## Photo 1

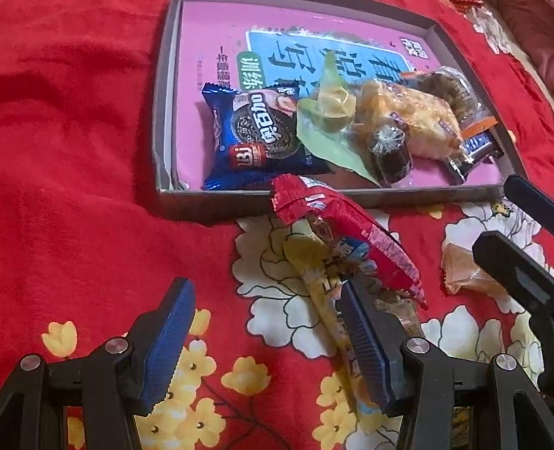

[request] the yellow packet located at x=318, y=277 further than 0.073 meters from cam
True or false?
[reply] true
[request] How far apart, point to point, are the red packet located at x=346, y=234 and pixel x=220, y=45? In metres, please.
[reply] 0.188 meters
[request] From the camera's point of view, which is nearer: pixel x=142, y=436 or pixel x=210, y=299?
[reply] pixel x=142, y=436
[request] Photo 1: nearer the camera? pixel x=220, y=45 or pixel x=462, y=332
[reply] pixel x=462, y=332
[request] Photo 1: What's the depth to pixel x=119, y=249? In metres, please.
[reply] 0.143 meters
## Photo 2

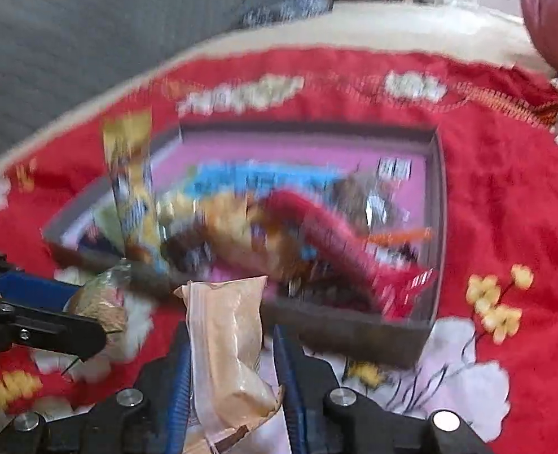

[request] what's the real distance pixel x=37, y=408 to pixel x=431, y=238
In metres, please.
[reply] 0.270 meters
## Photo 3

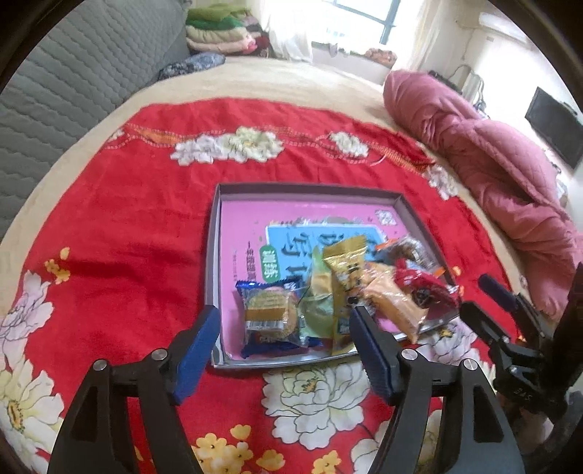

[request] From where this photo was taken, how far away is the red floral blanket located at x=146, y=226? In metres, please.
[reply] 0.236 meters
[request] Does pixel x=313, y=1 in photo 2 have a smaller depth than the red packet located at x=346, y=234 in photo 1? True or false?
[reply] false
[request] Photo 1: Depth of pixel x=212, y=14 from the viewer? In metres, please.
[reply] 0.232 meters
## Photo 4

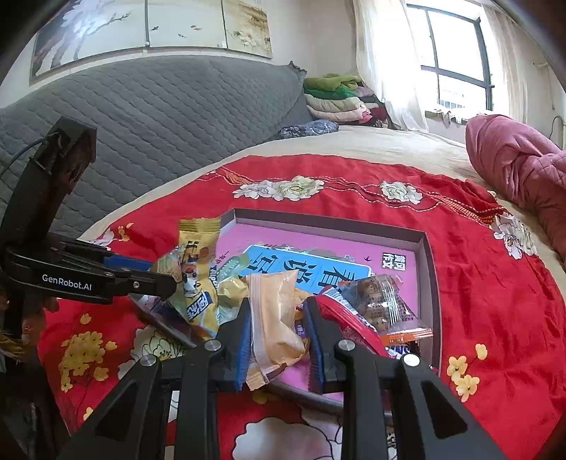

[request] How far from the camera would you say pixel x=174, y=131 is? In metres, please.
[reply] 0.681 meters
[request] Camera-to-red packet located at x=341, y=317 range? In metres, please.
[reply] 0.131 meters
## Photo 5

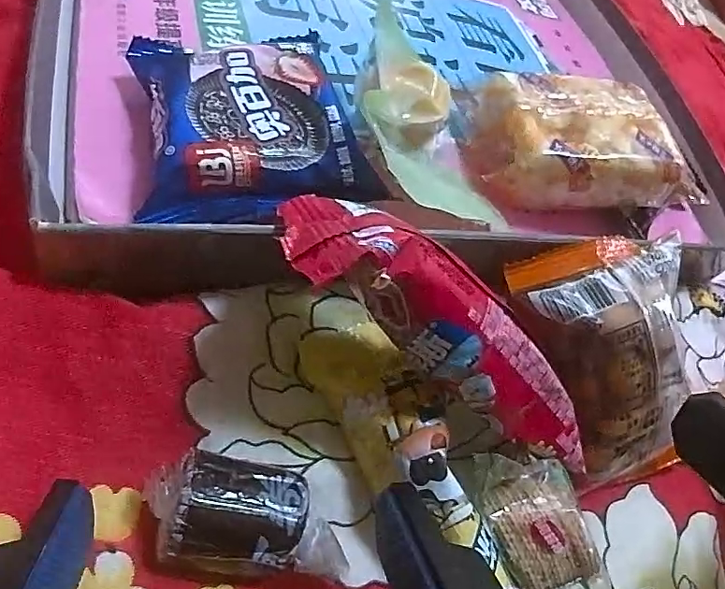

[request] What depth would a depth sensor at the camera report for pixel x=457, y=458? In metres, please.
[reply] 0.145 meters
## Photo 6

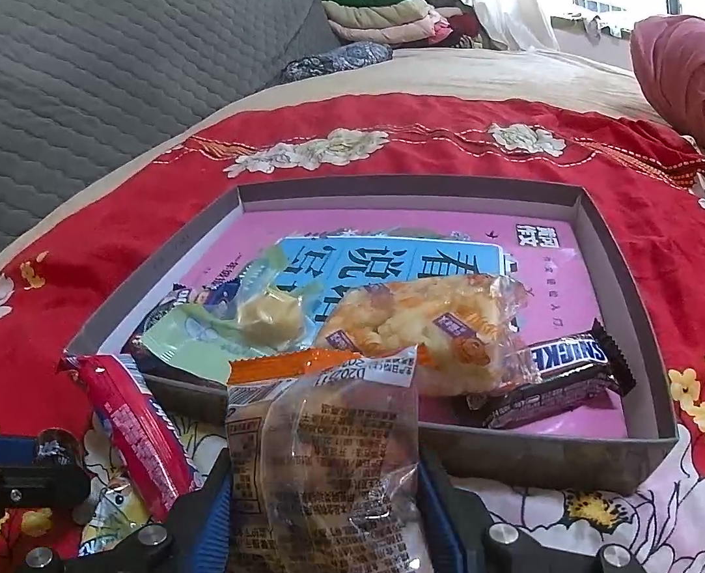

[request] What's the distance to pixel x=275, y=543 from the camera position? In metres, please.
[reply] 0.079 meters
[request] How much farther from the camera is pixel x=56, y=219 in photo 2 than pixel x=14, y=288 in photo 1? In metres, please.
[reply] 0.149 meters
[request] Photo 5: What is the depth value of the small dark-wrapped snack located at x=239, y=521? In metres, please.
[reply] 0.113 meters
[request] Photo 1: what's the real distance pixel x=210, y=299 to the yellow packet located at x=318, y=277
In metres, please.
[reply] 0.057 meters
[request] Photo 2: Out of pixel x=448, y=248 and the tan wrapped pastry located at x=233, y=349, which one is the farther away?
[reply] pixel x=448, y=248
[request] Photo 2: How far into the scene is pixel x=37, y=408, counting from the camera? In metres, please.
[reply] 0.151 meters
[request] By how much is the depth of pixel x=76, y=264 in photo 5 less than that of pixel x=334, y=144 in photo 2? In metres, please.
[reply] 0.224 meters
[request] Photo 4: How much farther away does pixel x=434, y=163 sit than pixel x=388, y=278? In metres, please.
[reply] 0.426 meters
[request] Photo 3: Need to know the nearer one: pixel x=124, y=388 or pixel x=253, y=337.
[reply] pixel x=124, y=388
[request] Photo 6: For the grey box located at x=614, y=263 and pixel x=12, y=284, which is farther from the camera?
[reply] pixel x=12, y=284
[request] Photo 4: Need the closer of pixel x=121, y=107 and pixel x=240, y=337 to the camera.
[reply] pixel x=240, y=337
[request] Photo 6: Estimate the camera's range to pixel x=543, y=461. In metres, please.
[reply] 0.119 meters
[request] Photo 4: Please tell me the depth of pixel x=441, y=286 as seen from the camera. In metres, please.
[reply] 0.194 meters
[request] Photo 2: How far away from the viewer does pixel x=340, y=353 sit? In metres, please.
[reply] 0.171 meters
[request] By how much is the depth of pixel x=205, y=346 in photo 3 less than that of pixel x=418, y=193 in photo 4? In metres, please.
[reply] 0.290 meters
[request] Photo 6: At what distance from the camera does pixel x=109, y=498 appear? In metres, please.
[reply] 0.122 meters
